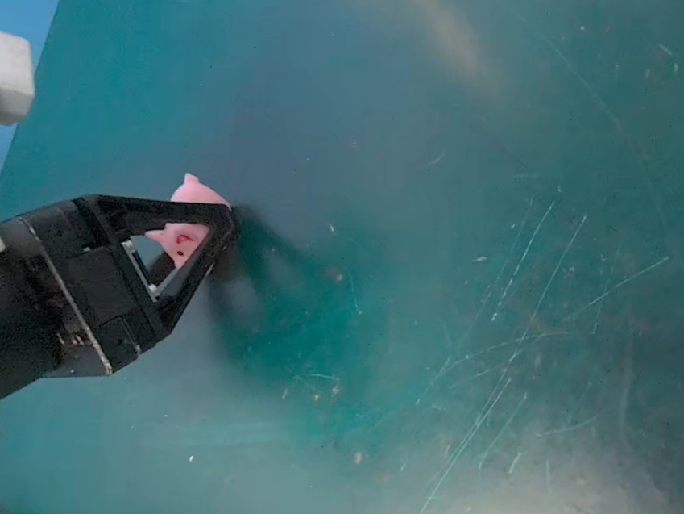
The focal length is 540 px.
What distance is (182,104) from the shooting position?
43.0 centimetres

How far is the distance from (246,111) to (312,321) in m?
0.15

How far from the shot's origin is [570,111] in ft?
0.65

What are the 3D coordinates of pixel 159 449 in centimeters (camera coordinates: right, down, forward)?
(-9.6, 10.2, 33.6)

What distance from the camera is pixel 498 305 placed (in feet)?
0.65

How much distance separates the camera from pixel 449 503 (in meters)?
0.19

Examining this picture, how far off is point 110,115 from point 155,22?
0.260 feet

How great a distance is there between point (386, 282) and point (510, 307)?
6.6cm

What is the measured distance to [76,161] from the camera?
53.6 centimetres

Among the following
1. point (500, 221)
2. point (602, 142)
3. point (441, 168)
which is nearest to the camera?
point (602, 142)

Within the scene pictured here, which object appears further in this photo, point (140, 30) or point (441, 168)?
point (140, 30)

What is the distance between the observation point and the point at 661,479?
0.460 feet

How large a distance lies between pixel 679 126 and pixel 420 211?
11.1 centimetres

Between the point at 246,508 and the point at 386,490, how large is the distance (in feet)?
0.28

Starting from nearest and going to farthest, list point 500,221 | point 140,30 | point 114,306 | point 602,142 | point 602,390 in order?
point 602,390, point 602,142, point 500,221, point 114,306, point 140,30

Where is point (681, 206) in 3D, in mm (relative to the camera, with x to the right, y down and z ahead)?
(111, -17, 157)

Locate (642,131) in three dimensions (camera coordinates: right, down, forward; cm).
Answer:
(10.6, -4.3, 17.4)

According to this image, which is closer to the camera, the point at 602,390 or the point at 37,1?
the point at 602,390

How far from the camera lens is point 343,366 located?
0.25 metres

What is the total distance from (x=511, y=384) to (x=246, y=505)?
0.493 ft

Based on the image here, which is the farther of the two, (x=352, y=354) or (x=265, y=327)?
(x=265, y=327)

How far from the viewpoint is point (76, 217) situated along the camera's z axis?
0.27 meters

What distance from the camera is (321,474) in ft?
0.79
